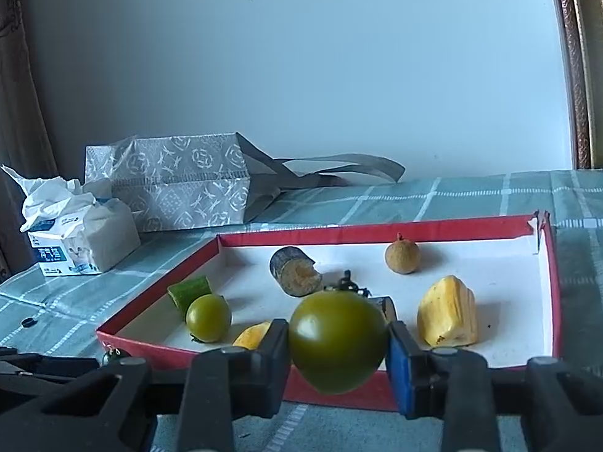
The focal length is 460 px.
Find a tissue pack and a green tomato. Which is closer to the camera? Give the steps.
Tissue pack: pixel (81, 230), depth ~ 49.9 cm
Green tomato: pixel (338, 333), depth ~ 11.9 cm
Comparison: 11.9 < 49.9
Closer: green tomato
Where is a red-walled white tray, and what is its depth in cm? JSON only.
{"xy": [502, 258], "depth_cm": 36.3}
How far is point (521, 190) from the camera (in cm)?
51.2
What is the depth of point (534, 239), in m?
0.357
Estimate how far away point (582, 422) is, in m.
0.060
